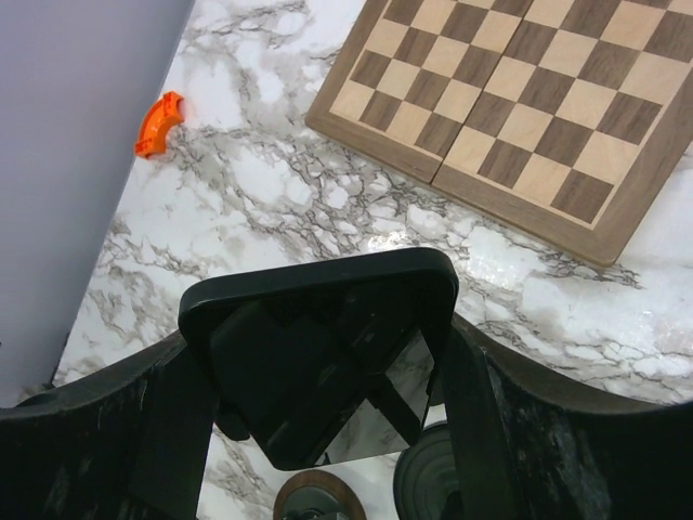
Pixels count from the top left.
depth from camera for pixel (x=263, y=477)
Around 16.1 inches.

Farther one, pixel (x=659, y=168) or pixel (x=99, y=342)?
Pixel (x=99, y=342).

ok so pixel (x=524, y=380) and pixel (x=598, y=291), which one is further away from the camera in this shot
Pixel (x=598, y=291).

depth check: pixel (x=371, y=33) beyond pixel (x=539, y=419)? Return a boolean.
True

